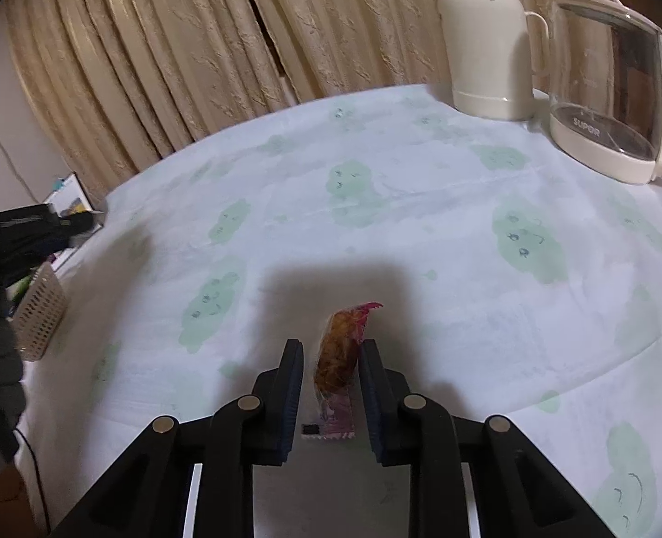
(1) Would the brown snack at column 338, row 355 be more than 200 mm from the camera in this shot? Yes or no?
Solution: no
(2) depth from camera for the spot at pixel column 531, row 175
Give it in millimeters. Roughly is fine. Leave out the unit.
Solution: 193
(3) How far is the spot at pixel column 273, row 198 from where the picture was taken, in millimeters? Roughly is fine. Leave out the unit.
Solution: 272
